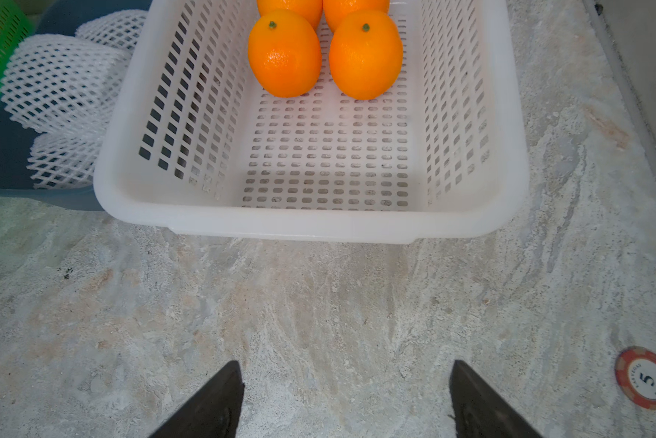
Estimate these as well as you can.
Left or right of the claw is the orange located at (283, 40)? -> Left
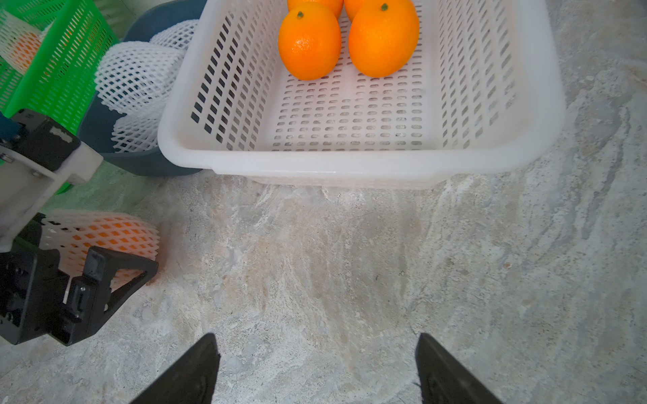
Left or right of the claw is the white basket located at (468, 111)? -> Right
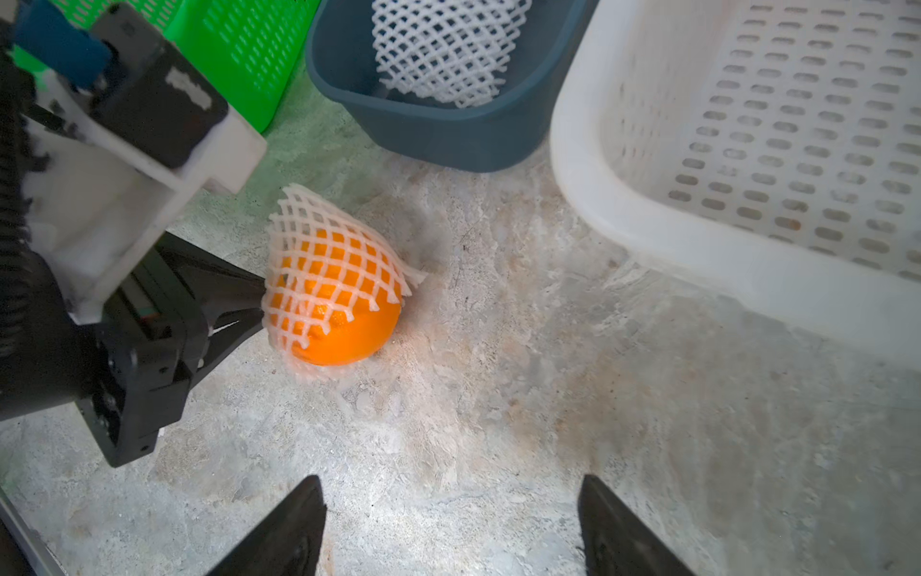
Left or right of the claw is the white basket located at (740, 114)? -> Right
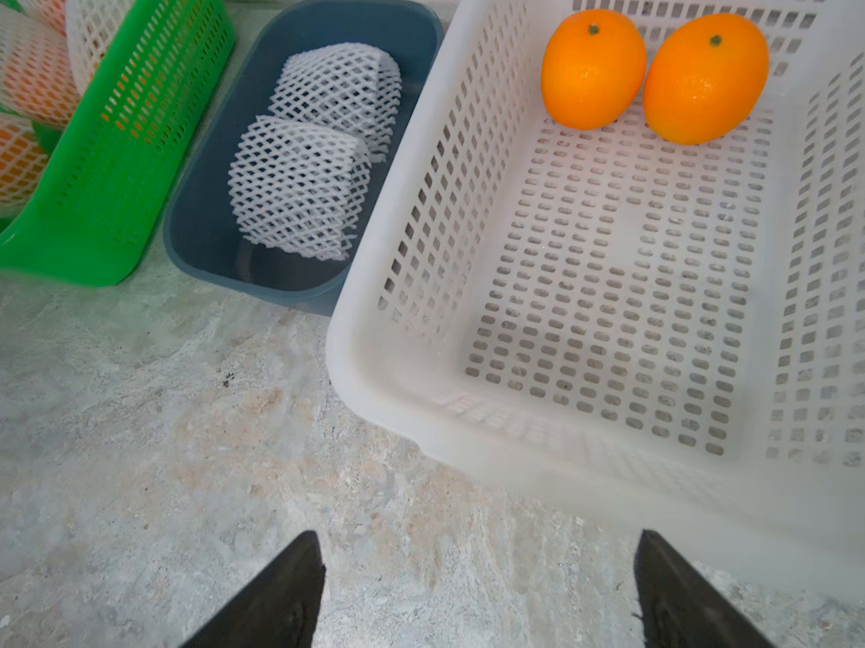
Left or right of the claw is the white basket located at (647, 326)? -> Right
